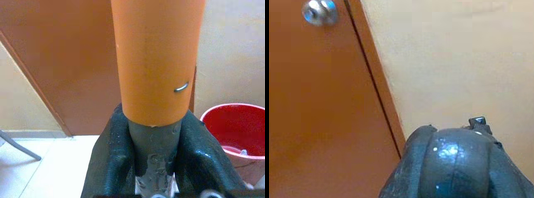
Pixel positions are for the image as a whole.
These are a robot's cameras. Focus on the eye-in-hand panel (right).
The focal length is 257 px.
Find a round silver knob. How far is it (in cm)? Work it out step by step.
Location: (320, 10)
Edges: (303, 16), (335, 8)
Span in pixels = sqrt((335 - 303)**2 + (16 - 8)**2) = 33 px
True span ~ 7.3 cm
Distance from the camera = focal length * true span / span in pixels = 257 * 7.3 / 33 = 56.9 cm
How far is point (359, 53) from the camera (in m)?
0.61
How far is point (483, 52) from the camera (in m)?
0.57
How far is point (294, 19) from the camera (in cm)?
57.9
